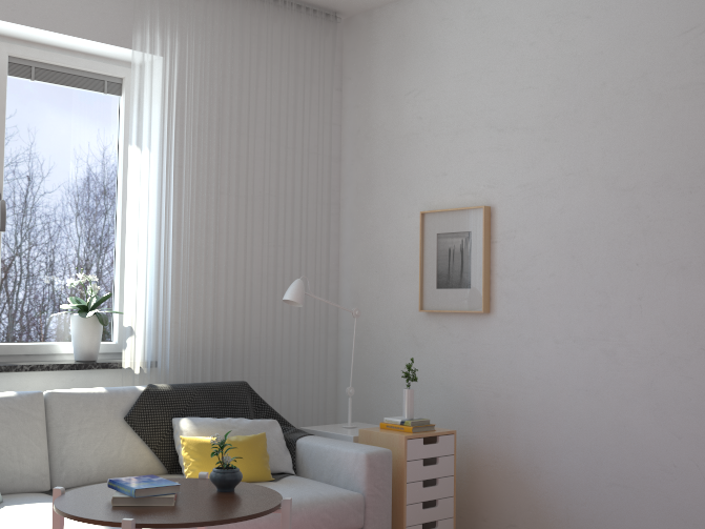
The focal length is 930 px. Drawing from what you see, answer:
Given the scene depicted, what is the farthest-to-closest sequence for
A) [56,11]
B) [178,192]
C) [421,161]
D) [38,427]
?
[421,161]
[178,192]
[56,11]
[38,427]

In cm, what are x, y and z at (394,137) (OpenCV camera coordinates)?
(23, -70, 512)

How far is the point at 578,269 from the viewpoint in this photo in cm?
421

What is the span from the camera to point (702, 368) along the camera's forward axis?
377 centimetres

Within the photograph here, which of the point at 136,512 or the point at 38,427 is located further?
the point at 38,427

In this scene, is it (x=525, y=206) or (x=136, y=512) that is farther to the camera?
(x=525, y=206)

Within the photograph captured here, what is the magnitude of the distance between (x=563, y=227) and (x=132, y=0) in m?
2.34

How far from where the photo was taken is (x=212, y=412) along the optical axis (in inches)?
170

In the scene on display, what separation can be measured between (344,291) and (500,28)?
171 centimetres

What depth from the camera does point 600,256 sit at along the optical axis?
13.6 feet

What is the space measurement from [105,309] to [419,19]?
225cm

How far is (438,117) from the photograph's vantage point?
16.0ft

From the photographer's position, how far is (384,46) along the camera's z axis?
5209 mm

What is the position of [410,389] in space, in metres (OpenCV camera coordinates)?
(0.27, 0.58, 4.35)

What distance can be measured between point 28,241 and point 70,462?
3.79ft

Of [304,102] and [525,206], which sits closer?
[525,206]

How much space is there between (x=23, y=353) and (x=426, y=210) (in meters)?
2.13

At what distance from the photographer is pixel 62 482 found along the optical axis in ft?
12.5

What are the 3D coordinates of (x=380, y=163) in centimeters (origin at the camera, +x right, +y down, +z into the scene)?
(16, -56, 519)

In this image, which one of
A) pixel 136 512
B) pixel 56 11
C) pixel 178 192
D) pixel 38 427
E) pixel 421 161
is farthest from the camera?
pixel 421 161

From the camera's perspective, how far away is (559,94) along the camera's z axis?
4.33 meters

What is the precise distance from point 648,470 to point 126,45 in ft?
10.1

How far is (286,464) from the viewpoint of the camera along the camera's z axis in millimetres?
4176
